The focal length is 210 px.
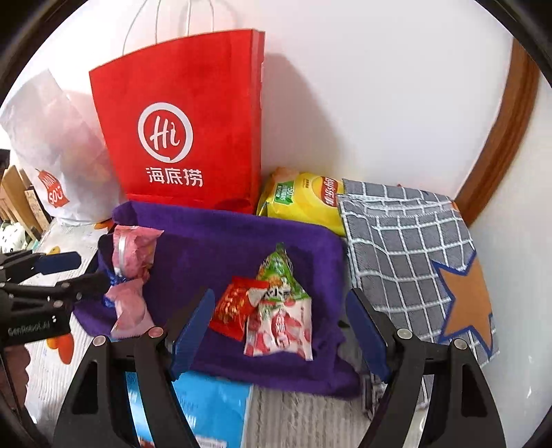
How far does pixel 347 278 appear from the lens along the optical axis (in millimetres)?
274

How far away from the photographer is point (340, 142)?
32.3 cm

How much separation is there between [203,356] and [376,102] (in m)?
0.418

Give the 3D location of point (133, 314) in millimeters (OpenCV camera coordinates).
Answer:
(-160, 87, 180)

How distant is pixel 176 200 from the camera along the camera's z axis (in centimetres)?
28.9

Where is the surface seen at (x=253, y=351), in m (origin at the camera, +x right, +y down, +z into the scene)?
(-0.028, 0.125, 0.202)

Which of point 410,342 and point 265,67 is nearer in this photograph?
point 410,342

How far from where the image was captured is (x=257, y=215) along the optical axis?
308mm

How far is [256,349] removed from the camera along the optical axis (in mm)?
202

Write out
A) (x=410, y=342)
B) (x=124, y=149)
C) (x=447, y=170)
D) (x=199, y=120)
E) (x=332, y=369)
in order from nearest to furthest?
(x=410, y=342), (x=332, y=369), (x=199, y=120), (x=124, y=149), (x=447, y=170)

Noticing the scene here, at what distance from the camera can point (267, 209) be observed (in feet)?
1.007

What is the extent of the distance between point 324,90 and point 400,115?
0.439 feet

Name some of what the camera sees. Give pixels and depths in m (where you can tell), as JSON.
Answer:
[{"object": "red packet", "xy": [235, 310], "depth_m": 0.207}, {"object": "green packet", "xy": [281, 272], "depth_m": 0.220}, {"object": "red paper bag", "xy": [179, 121], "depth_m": 0.197}, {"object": "white-and-red packet", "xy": [276, 345], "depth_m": 0.197}, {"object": "blue pack", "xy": [210, 410], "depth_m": 0.118}, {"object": "white shopping bag", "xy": [52, 145]}]

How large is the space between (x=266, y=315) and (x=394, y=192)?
279 millimetres

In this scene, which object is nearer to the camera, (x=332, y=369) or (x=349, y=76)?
(x=332, y=369)

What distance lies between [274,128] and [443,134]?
31.5 cm

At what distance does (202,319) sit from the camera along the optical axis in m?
0.088

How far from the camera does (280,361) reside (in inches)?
7.74
